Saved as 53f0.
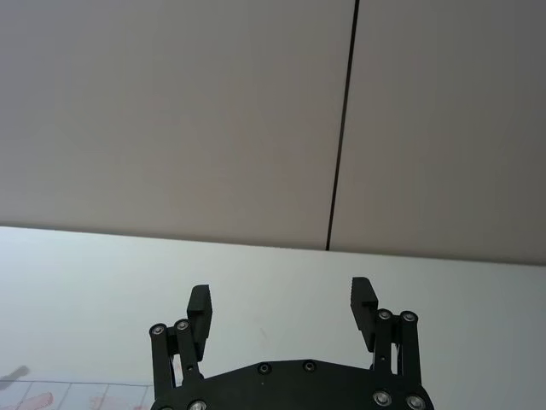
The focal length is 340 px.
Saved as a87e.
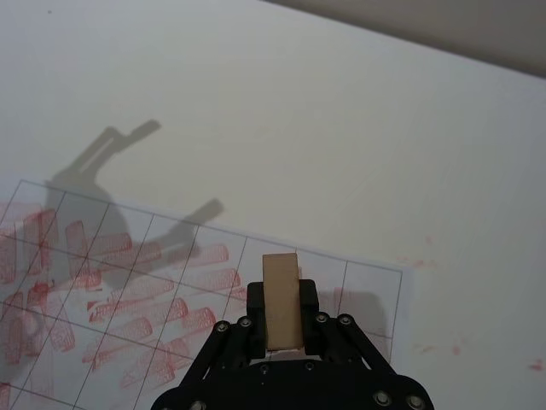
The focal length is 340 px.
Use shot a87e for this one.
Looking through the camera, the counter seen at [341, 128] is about 9.8 inches away.
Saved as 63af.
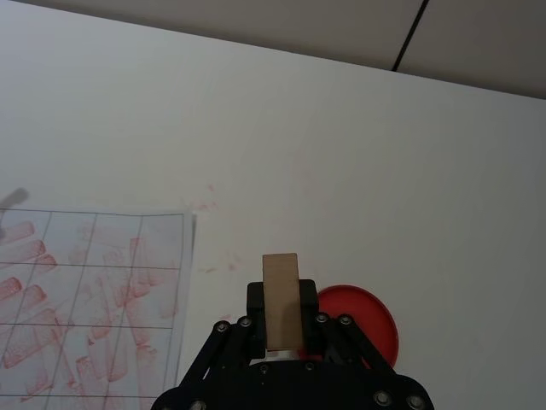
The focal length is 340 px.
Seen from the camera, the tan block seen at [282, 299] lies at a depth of 6.3 inches.
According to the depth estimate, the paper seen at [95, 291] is 8.9 inches from the camera.
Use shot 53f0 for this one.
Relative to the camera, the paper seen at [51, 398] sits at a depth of 11.1 inches.
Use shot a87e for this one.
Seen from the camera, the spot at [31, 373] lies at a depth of 8.0 inches.
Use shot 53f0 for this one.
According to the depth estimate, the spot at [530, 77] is 12.6 inches from the camera.
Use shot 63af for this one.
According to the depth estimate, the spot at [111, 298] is 8.9 inches from the camera.
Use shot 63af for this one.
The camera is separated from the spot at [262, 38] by 12.7 inches.
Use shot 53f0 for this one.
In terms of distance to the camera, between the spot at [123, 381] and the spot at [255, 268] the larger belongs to the spot at [255, 268].
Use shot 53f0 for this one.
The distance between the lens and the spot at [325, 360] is 12.5 inches.
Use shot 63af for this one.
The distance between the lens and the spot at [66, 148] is 10.5 inches.
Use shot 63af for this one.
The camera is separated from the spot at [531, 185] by 11.2 inches.
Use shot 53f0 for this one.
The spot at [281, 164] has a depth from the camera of 15.4 inches.
